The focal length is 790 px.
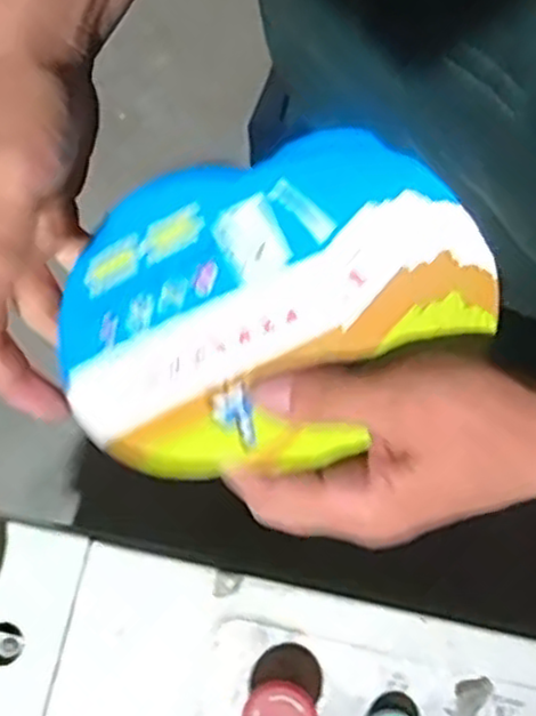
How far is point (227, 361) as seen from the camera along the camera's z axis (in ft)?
0.977

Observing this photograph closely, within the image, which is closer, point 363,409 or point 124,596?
point 363,409

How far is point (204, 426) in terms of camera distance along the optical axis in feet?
0.973

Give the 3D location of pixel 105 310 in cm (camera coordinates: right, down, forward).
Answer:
(-6.4, -1.9, 31.1)

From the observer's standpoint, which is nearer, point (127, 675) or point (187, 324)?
point (187, 324)

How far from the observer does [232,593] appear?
0.431 metres

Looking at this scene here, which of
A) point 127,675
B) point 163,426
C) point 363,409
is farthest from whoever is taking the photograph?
point 127,675

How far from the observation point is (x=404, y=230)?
0.303m

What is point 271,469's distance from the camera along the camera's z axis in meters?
0.292

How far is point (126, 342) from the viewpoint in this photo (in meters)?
0.305

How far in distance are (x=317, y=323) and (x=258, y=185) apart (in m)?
0.060

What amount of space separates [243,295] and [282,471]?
0.067m

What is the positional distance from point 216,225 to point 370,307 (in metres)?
0.068

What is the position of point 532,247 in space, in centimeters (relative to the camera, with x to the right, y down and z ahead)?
(8.7, -3.6, 25.7)

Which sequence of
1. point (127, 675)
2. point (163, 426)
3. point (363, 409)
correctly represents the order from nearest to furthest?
point (363, 409) → point (163, 426) → point (127, 675)

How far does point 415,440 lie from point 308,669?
0.208 metres

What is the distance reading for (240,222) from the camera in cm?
30.6

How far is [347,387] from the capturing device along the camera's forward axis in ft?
0.913

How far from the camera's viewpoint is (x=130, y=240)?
314 millimetres

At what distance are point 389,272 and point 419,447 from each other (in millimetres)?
70

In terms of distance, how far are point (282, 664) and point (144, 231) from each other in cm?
24.4

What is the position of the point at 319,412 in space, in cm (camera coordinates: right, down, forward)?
(1.8, 1.9, 27.8)

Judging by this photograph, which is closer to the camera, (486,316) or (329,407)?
(329,407)
